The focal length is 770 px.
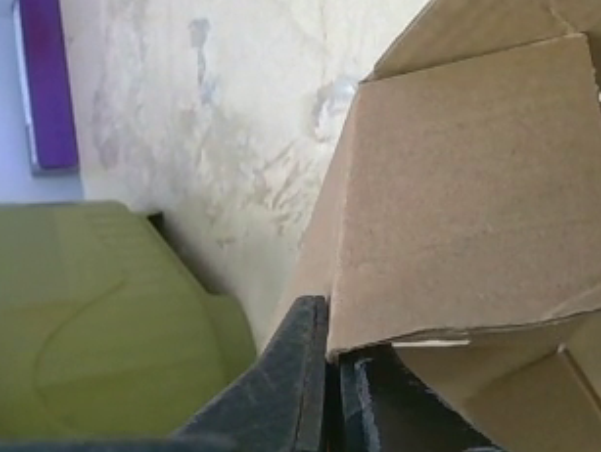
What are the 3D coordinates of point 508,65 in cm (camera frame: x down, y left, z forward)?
(-2.7, -3.4, 12.6)

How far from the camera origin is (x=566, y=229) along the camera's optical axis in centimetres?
10.7

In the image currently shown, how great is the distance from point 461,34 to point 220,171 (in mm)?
363

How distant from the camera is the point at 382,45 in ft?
1.047

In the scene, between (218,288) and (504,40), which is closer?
(504,40)

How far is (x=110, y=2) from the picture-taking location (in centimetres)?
64.8

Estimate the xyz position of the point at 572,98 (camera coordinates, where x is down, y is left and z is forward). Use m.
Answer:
(-0.020, -0.042, 0.117)

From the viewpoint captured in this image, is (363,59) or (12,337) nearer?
(363,59)

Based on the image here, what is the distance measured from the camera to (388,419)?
0.087m

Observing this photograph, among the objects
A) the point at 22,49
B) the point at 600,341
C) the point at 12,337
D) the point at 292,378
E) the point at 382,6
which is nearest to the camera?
the point at 292,378

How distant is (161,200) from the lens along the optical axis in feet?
1.913

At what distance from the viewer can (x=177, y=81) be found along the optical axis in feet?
1.743

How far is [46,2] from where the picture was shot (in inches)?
31.37

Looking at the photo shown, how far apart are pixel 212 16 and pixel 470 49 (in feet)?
1.189

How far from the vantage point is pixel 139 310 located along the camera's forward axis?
0.442 metres

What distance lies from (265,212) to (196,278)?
4.84 inches

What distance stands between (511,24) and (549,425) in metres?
0.149

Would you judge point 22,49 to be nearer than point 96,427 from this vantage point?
No

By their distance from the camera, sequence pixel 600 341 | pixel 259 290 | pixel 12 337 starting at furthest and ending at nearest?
1. pixel 259 290
2. pixel 12 337
3. pixel 600 341

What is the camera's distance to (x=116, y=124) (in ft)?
2.190

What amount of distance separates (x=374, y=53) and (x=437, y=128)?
21.0 centimetres

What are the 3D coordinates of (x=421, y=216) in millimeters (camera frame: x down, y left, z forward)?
(-1, -18, 116)

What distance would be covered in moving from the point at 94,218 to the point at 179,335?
13.5 centimetres
